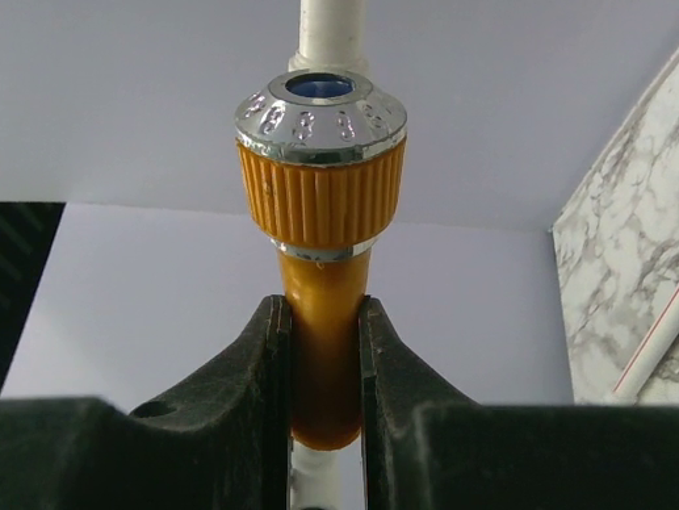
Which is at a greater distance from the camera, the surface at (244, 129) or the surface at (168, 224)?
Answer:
surface at (168, 224)
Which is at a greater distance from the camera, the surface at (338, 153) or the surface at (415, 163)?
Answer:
surface at (415, 163)
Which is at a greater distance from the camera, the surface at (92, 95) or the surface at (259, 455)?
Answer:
surface at (92, 95)
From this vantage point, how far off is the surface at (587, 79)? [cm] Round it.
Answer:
64
